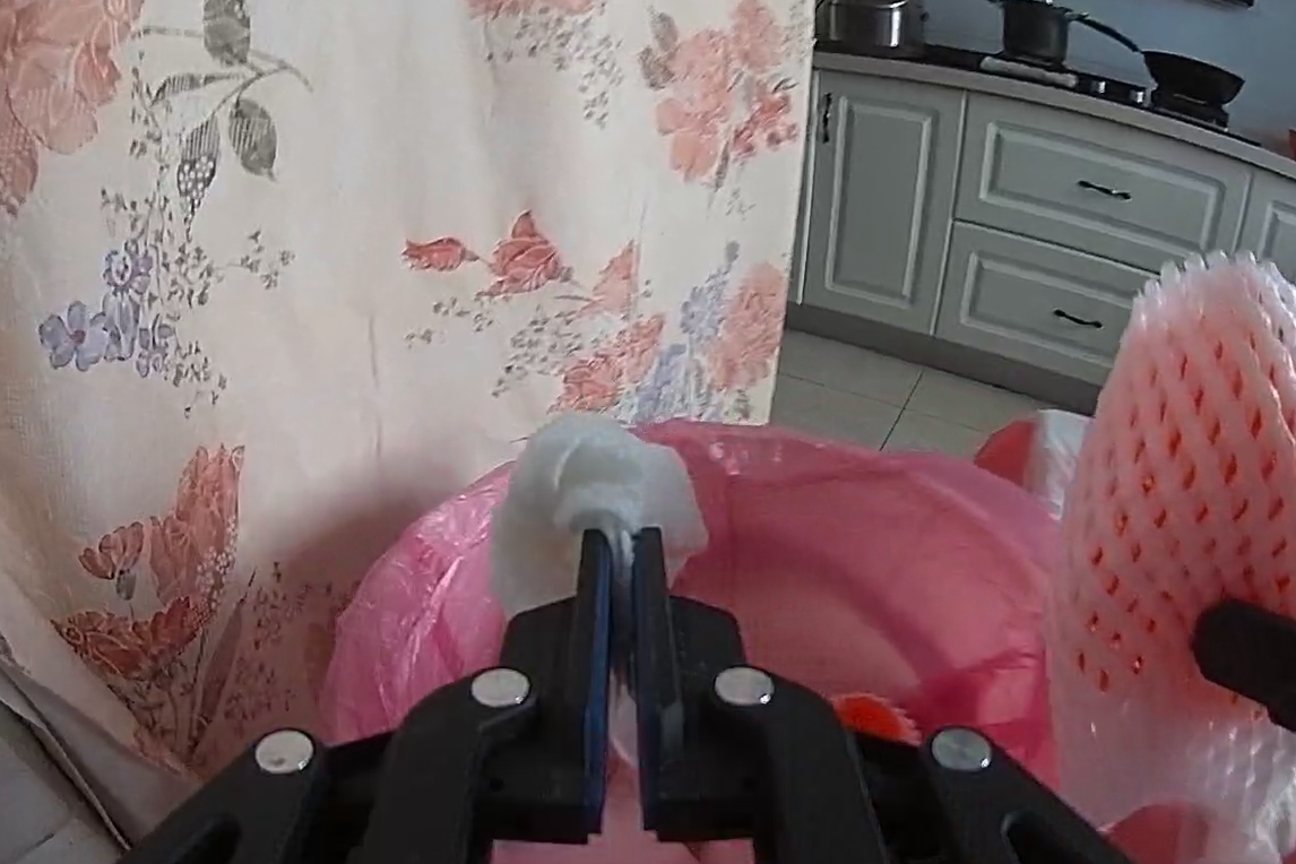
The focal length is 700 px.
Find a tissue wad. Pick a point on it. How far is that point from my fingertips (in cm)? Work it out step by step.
Where the fingertips would meet: at (620, 563), depth ≈ 13.1 cm
Tissue wad: at (590, 503), depth ≈ 12.1 cm
Forward = object depth − fingertip depth = 12.1 − 13.1 = -1.0 cm
Right of the fingertips ≈ -0.5 cm
Down from the fingertips ≈ -1.3 cm
Straight-line distance = √(forward² + right² + down²) = √((-1.0)² + (-0.5)² + (-1.3)²) = 1.7 cm
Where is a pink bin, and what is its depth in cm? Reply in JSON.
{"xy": [850, 541], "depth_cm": 28.4}
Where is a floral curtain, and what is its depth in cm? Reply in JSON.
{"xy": [265, 112], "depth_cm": 21.9}
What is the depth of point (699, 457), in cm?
29.3
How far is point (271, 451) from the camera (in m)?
0.26
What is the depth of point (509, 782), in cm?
6.7
